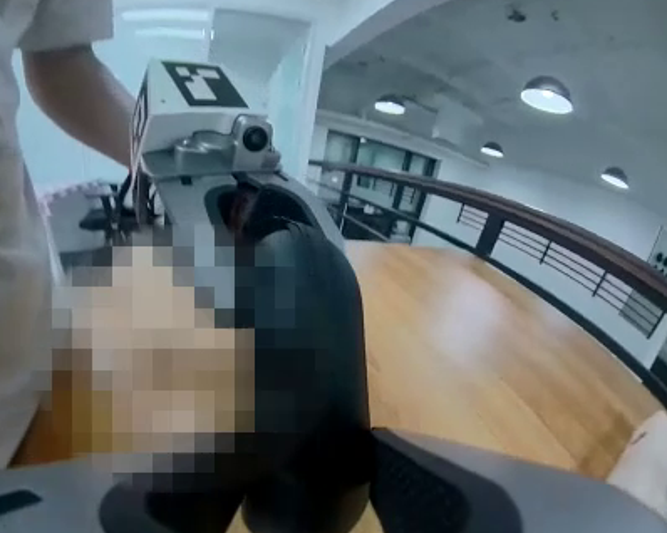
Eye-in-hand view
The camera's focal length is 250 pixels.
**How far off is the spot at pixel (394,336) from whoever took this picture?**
~332 mm

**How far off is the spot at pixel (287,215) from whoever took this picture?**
~183 mm

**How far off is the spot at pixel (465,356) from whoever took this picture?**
~319 mm

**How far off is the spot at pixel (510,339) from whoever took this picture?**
~385 mm

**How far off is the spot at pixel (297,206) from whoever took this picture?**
~179 mm

